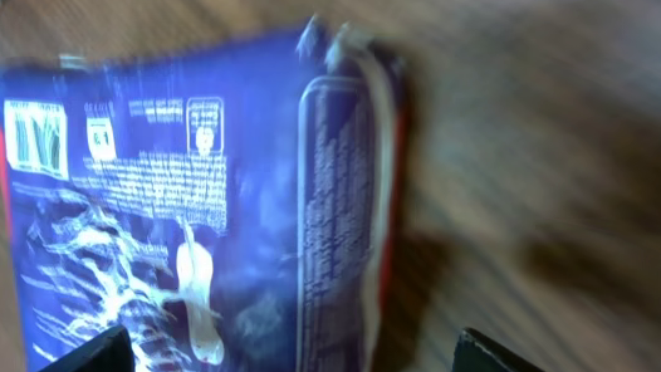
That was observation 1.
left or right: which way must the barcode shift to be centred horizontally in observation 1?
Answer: Right.
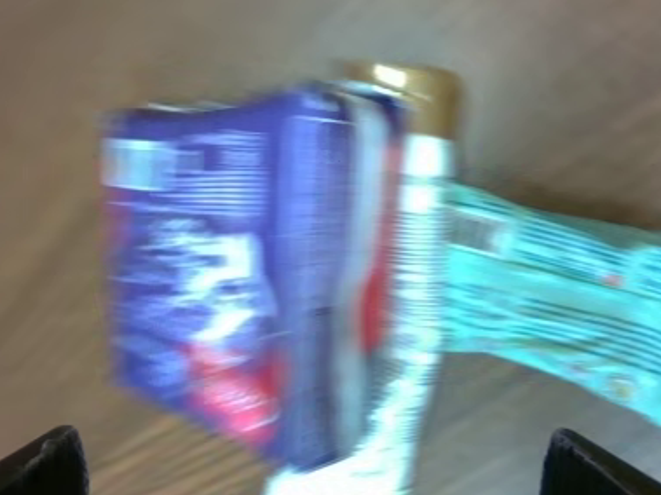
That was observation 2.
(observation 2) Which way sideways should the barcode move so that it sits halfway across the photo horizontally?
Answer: Right.
